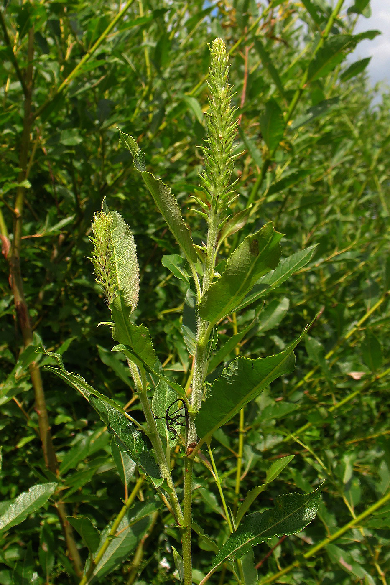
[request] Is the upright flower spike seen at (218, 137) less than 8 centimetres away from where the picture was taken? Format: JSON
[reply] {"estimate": false}
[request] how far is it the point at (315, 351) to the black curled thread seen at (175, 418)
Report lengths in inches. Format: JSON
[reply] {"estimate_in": 6.3}
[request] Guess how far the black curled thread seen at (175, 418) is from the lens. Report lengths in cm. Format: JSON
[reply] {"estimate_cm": 20.5}
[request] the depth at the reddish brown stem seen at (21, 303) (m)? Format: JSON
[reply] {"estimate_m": 0.321}
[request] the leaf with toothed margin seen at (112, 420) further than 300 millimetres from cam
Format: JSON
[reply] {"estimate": false}
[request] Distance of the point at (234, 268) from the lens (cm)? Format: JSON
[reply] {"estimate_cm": 15.9}
